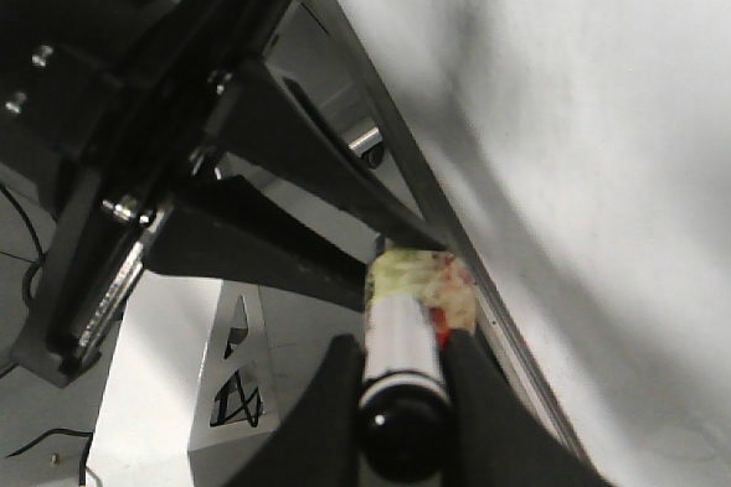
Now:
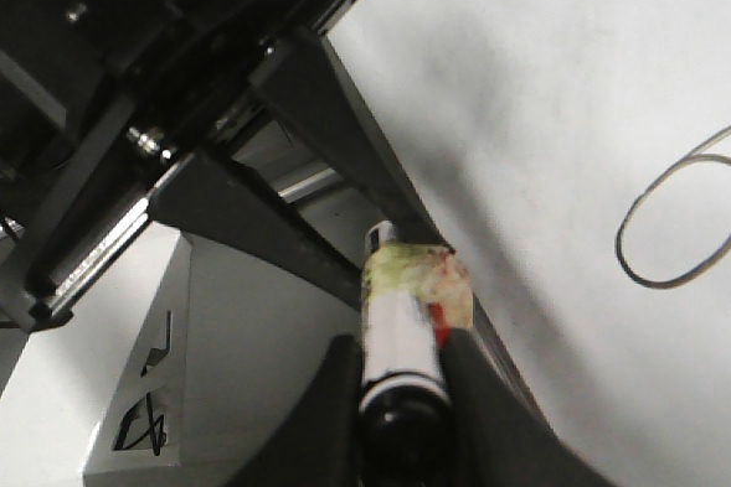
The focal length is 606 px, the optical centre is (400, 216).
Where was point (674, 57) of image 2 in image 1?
[700, 27]
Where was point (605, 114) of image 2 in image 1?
[621, 102]
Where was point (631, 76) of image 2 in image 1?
[648, 52]
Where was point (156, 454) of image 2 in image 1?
[254, 424]
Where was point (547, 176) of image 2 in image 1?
[565, 175]
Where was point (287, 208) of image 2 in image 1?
moved
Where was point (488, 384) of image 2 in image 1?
on the gripper
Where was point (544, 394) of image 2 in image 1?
[584, 426]
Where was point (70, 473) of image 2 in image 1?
[176, 451]
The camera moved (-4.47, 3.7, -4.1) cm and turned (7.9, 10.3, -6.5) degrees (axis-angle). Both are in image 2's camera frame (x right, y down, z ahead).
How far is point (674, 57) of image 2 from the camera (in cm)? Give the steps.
Same point in image 1: (700, 27)
Lens distortion: small
Without the rotation = (700, 27) rotated by (-7.9, -10.3, 6.5) degrees = (581, 151)
Parallax in y = 151 − 57 = 94 px
Pixels from centre = 151 − 216 = -65 px
Depth = (focal length × move down − pixels from centre × move ahead) ÷ parallax = (606 × 3.7 − (-65) × (-4.1)) ÷ 94 = (2242.2 − 266.5) ÷ 94 = 1975.7 ÷ 94 = 21.0 cm
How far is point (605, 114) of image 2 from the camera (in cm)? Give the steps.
Same point in image 1: (621, 102)
Lens distortion: small
Without the rotation = (621, 102) rotated by (-7.9, -10.3, 6.5) degrees = (508, 208)
Parallax in x = 508 − 605 = -97 px
Pixels from centre = 508 − 400 = 108 px
Depth = (focal length × move right − pixels from centre × move ahead) ÷ parallax = (606 × (-4.47) − 108 × (-4.1)) ÷ (-97) = (-2708.82 − (-442.8)) ÷ (-97) = -2266.02 ÷ (-97) = 23.4 cm
